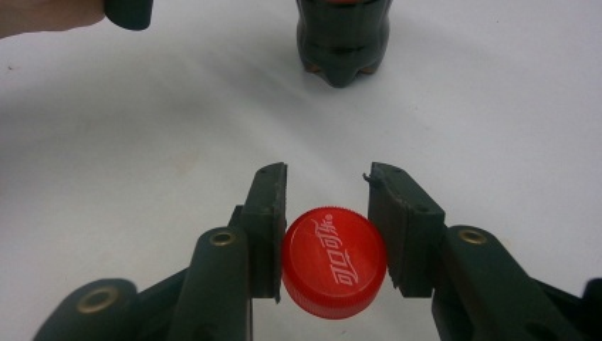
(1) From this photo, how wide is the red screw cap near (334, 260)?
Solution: 2.4 centimeters.
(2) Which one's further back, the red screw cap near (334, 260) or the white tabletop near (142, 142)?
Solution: The white tabletop.
